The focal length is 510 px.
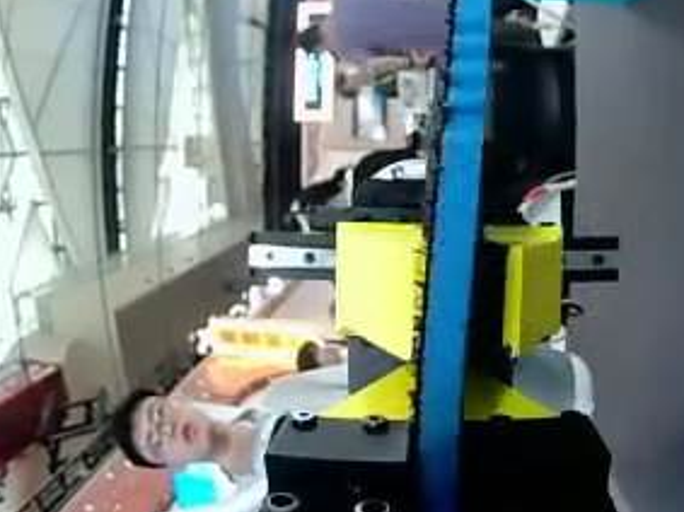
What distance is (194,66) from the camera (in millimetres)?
6456

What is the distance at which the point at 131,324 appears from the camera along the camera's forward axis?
20.915ft

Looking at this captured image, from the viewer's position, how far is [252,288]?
25.925 ft

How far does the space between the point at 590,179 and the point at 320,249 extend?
2.194 ft

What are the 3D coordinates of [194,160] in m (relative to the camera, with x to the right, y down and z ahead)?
(-2.145, -1.294, 7.017)

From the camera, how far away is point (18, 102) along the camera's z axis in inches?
183.70

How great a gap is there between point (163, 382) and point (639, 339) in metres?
7.036

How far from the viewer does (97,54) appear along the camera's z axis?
5.816m

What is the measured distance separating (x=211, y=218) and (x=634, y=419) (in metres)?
7.386

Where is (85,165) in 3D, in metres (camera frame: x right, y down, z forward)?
(-3.315, -1.008, 5.855)

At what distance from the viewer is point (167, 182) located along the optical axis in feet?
22.831

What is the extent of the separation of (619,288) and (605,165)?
0.181m

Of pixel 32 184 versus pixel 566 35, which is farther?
pixel 32 184

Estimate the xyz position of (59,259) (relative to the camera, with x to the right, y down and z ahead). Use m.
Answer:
(-3.429, 0.166, 5.477)

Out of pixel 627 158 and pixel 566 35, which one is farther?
pixel 566 35

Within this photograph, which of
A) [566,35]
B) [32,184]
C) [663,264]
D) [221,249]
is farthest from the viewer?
[221,249]

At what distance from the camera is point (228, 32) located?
6238 millimetres

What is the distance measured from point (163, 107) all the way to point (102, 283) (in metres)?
2.523

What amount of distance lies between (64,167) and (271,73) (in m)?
3.137

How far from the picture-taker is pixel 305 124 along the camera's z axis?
23.167 feet

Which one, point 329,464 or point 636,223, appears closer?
point 329,464

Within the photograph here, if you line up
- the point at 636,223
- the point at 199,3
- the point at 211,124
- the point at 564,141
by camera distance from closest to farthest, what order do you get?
the point at 636,223 < the point at 564,141 < the point at 199,3 < the point at 211,124

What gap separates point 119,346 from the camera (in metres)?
6.187
